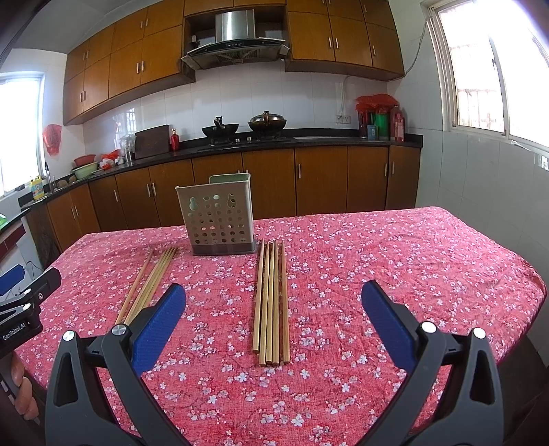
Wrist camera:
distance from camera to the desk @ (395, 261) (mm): 341
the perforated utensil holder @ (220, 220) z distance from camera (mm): 380
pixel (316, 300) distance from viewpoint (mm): 282
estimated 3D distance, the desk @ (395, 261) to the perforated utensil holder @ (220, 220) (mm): 332
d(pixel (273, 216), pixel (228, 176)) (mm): 1280
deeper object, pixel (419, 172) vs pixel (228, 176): pixel (419, 172)
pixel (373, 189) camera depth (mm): 1631
